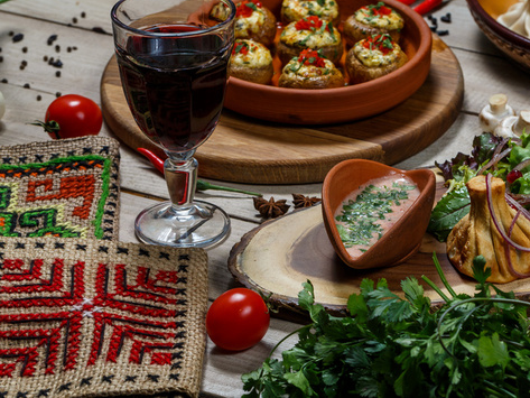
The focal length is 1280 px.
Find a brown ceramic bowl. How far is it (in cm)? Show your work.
Pixel: (343, 95)
Opposite edges: (224, 104), (430, 42)
Span in pixels = sqrt((430 - 224)**2 + (104 - 42)**2) = 215 px
Physical span ~ 16.4 cm
Distance from the camera = focal length * physical span / span in pixels = 1280 * 16.4 / 215 = 97.6 cm
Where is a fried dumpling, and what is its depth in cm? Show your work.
Pixel: (490, 237)
Opposite edges: (466, 183), (517, 278)
Span in pixels = sqrt((517 - 466)**2 + (278 - 183)**2) = 108 px
Physical span ~ 6.8 cm
Distance from the camera = focal length * physical span / span in pixels = 1280 * 6.8 / 108 = 80.6 cm
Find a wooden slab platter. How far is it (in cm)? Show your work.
Pixel: (309, 144)
Opposite edges: (118, 137), (454, 120)
Span in pixels = sqrt((454 - 118)**2 + (137 - 120)**2) = 336 px
Physical span ~ 25.5 cm
Distance from the camera = focal length * physical span / span in pixels = 1280 * 25.5 / 336 = 97.1 cm
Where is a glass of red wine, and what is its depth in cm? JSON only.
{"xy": [176, 98], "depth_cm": 80.8}
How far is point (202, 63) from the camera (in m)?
0.81
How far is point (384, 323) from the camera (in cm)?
70.3
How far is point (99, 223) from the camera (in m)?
0.85
